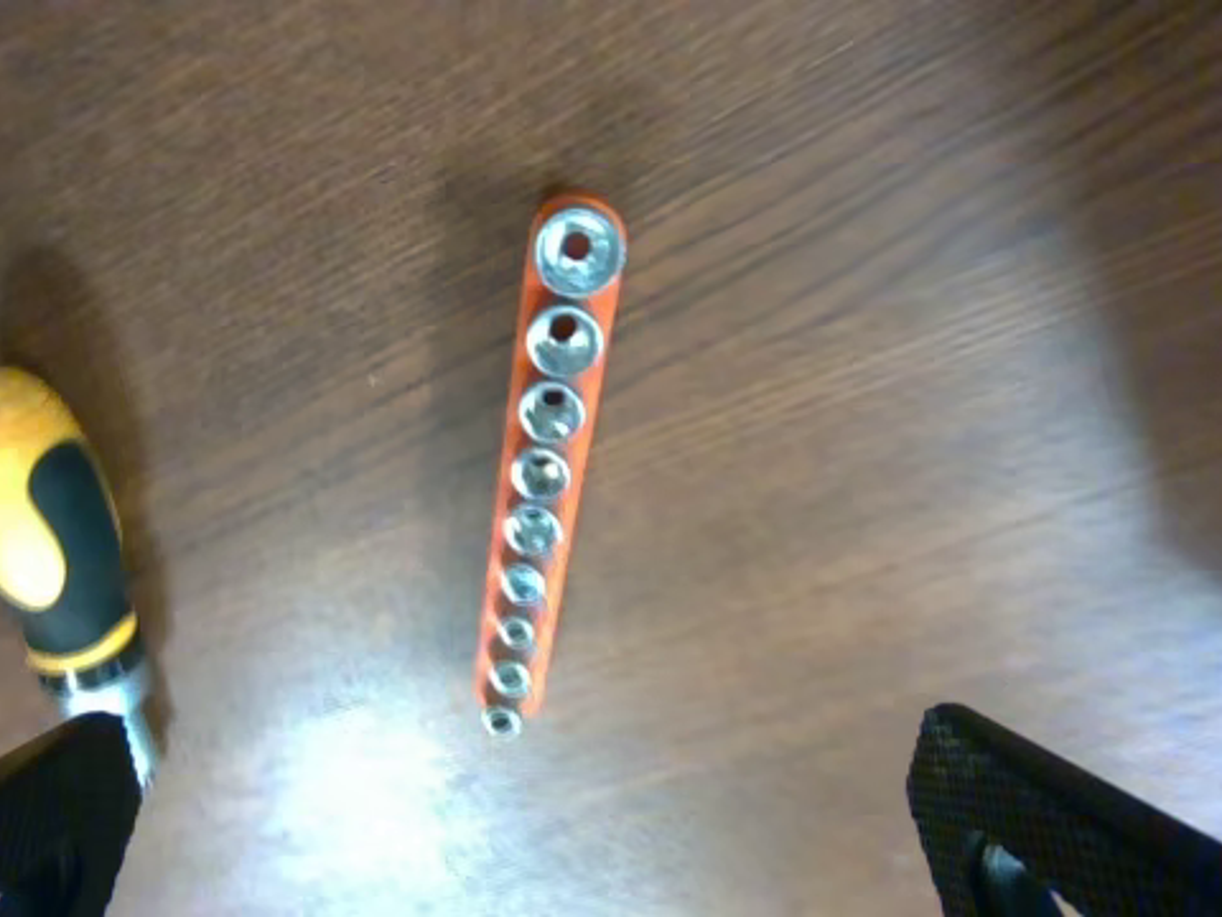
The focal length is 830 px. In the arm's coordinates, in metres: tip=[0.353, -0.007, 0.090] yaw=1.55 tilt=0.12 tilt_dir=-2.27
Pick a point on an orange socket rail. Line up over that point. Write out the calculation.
Orange socket rail: at (581, 238)
Going straight down, the gripper lands at: (560, 484)
Gap right in the picture ≈ 0.002 m
Gap up in the picture ≈ 0.049 m
Picture right, in the arm's axes = (cos(yaw), sin(yaw)) = (cos(1.55), sin(1.55)) = (0.021, 1.000)
Picture up, in the arm's axes = (-sin(yaw), cos(yaw)) = (-1.000, 0.021)
Move = gap right × picture right + gap up × picture up = 0.002 × (0.021, 1.000) + 0.049 × (-1.000, 0.021) = (-0.049, 0.003) m
Target = tip + move = (0.353, -0.007) + (-0.049, 0.003) = (0.304, -0.004) m
Length of the move = √((-0.049)² + 0.003²) = 0.049 m
Lined up already (within 0.02 m)? 0.049 ≥ 0.02, so no
